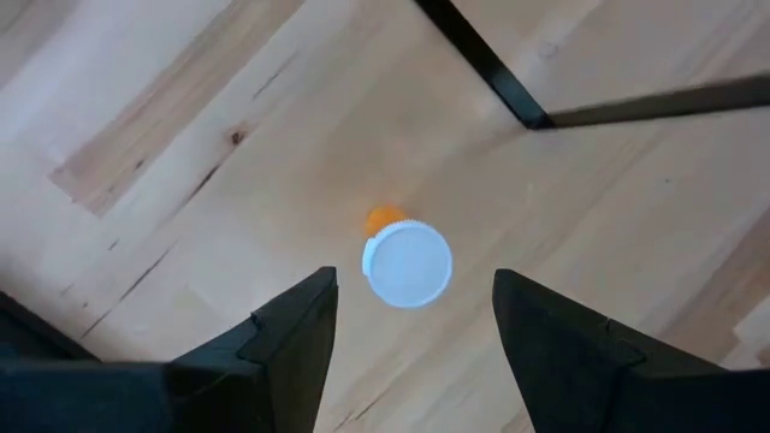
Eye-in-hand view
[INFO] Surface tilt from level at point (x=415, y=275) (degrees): 8 degrees
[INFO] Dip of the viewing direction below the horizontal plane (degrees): 79 degrees
